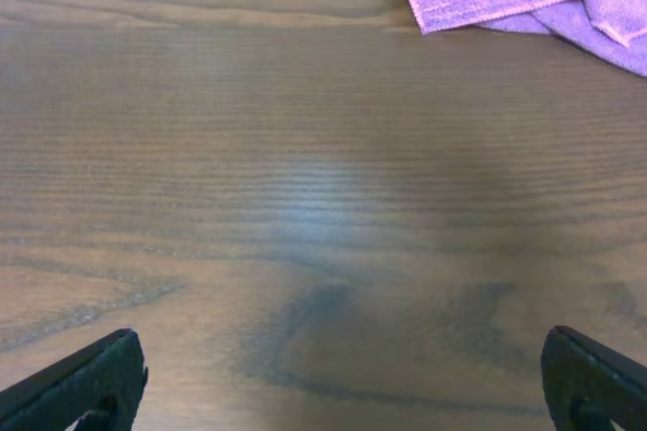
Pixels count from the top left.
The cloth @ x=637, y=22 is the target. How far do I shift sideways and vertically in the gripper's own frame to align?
19.6 cm to the right and 7.2 cm up
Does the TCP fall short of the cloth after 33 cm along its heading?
no
